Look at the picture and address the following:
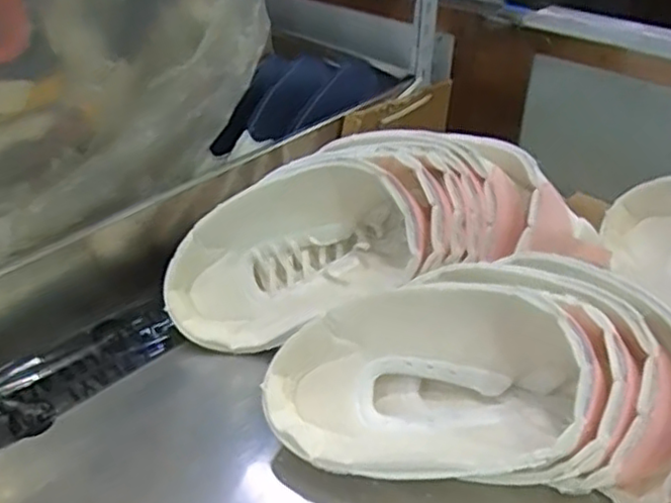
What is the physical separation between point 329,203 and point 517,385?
23.2 centimetres

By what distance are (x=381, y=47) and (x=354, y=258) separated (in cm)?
55.6

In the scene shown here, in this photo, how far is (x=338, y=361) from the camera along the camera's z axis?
53.8cm

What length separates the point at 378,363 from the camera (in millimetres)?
537

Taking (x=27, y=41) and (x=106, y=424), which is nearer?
(x=27, y=41)

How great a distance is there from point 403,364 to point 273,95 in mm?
363

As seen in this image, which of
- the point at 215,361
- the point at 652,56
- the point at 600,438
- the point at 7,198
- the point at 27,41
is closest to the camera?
the point at 600,438

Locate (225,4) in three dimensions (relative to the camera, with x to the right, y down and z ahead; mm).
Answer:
(-109, -245, 688)

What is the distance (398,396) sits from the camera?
54.8 centimetres

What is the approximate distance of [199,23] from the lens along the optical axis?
0.66 meters

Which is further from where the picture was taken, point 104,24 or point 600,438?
point 104,24

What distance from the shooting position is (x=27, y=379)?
57.1 centimetres

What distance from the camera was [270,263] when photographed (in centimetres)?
65.6

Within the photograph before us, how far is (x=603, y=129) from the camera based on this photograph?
75.9 cm

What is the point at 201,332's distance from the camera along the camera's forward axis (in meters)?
0.61

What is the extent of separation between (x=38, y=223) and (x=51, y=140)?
6.7cm

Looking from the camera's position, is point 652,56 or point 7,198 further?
point 652,56

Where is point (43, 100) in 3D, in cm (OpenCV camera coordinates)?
(-21.5, -11.1, 51.3)

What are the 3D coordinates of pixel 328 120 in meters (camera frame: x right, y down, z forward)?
(-0.007, -0.140, 0.743)

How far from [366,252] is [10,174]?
1.018ft

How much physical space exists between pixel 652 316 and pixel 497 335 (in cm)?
10.8

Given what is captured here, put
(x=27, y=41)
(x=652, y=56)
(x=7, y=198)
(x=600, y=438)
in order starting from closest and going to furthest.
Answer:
(x=600, y=438), (x=27, y=41), (x=7, y=198), (x=652, y=56)

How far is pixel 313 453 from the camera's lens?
0.49 metres
